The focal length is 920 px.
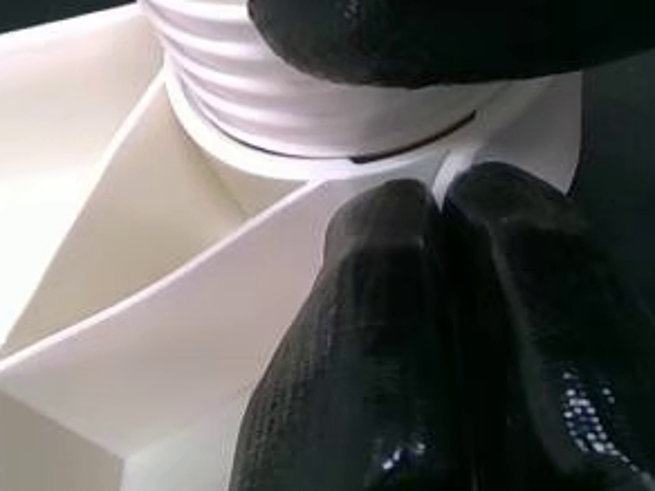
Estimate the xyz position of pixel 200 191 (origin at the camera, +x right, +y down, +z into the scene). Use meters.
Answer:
(-0.020, -0.008, 0.142)

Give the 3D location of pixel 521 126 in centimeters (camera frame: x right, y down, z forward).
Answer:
(2.3, -1.4, 10.7)

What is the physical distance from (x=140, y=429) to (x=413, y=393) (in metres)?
0.098

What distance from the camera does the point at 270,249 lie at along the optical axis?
0.114 meters

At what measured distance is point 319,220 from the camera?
0.109 metres

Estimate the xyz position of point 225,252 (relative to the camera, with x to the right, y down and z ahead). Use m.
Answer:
(-0.013, 0.001, 0.115)

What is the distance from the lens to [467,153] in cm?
10.2

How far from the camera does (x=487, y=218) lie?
80mm

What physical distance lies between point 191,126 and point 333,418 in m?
0.065

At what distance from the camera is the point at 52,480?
14.4 centimetres

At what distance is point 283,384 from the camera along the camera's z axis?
68 mm

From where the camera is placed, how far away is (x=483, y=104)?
0.102 m

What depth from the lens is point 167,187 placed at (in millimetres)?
142

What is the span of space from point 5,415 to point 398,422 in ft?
0.313

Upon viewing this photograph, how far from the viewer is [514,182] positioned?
8.9 centimetres

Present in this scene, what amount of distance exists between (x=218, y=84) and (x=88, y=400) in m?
0.063

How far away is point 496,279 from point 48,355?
82 millimetres

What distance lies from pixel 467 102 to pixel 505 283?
0.118 feet
